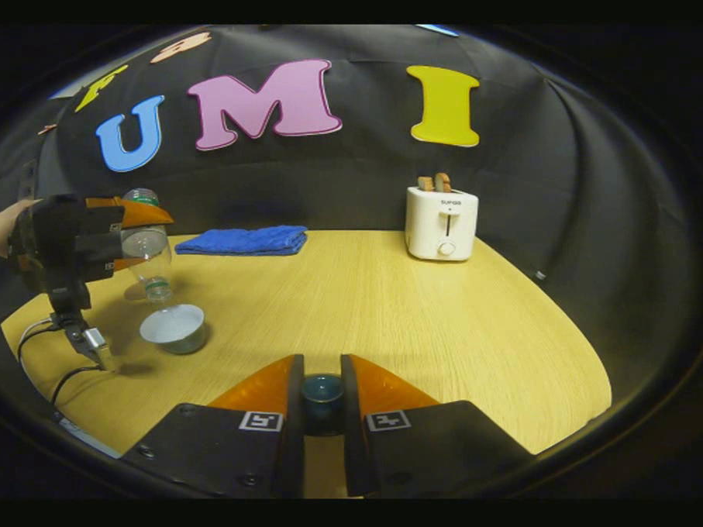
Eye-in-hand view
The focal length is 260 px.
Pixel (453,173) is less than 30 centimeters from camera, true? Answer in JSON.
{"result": false}
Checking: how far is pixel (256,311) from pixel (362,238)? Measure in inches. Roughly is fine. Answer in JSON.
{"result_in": 16}
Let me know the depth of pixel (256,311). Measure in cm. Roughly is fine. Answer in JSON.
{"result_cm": 34}
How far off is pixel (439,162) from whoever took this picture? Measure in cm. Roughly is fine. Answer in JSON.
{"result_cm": 58}
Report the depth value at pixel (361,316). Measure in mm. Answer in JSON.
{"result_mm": 339}
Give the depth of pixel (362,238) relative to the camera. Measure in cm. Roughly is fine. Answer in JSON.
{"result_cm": 67}
